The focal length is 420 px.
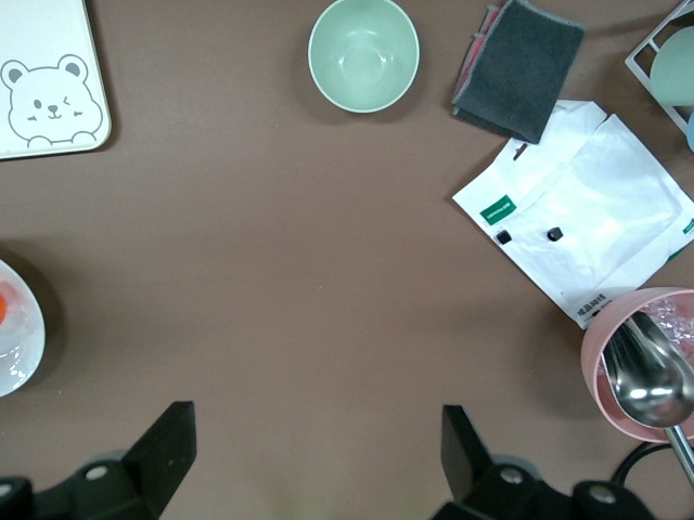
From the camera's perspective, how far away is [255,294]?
22.19 inches

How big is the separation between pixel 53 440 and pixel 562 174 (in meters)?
0.802

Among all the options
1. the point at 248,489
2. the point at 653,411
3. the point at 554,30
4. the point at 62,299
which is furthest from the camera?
the point at 248,489

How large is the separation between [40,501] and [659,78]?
62.4cm

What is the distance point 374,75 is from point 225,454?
565 mm

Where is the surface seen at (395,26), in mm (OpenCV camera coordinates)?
(50, -260, 461)

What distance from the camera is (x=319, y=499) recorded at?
0.639 meters

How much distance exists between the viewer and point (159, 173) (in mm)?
528

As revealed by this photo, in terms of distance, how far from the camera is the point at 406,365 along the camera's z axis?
0.587m

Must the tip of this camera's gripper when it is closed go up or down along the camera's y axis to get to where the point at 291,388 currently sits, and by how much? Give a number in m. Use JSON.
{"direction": "down", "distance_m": 0.120}

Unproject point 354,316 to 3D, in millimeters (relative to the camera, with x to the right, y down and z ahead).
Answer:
(6, 75, 570)

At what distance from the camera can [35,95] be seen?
505 millimetres

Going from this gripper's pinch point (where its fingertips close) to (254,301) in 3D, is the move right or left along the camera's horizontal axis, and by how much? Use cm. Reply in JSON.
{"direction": "left", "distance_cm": 11.8}

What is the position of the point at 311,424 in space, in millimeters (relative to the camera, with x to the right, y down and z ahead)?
(-55, 236, 609)

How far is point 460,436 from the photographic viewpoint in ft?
0.407

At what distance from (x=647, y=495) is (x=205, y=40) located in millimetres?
891

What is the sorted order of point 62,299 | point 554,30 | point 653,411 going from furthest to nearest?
point 62,299 → point 653,411 → point 554,30

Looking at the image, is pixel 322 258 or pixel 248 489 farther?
pixel 248 489

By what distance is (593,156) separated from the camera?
51.5 centimetres

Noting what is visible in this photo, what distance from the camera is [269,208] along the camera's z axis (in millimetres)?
537

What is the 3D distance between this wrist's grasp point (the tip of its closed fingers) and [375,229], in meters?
0.395

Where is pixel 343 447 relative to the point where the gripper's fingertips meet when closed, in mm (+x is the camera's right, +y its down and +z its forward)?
(1, 215, 454)

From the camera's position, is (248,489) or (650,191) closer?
(650,191)

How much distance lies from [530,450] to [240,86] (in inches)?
25.38

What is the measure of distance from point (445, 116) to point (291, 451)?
513mm

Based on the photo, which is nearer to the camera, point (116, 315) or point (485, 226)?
point (485, 226)

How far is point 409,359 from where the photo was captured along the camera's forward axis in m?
0.585
